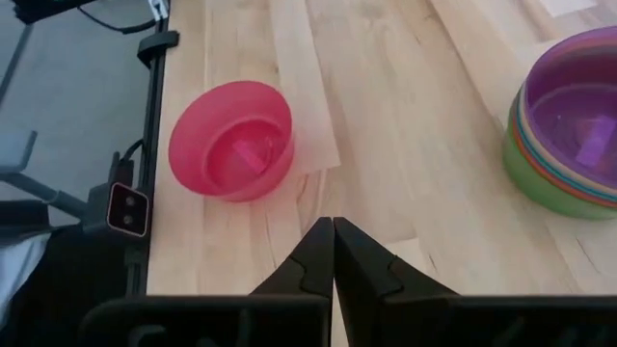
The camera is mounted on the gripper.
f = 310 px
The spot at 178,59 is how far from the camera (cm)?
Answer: 40.6
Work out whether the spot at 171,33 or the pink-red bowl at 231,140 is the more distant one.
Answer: spot at 171,33
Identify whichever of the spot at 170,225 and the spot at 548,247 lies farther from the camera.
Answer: spot at 170,225
